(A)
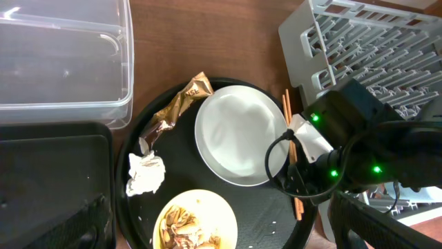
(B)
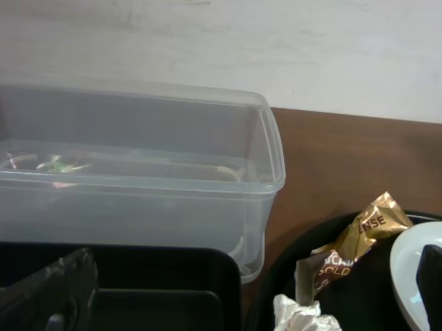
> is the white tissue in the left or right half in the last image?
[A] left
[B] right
B
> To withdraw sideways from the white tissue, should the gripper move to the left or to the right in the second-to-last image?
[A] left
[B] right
B
